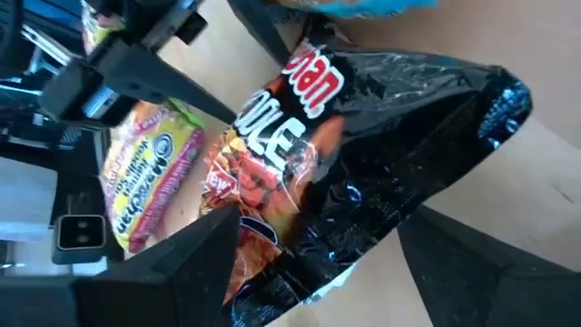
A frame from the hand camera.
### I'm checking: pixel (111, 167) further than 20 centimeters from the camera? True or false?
true

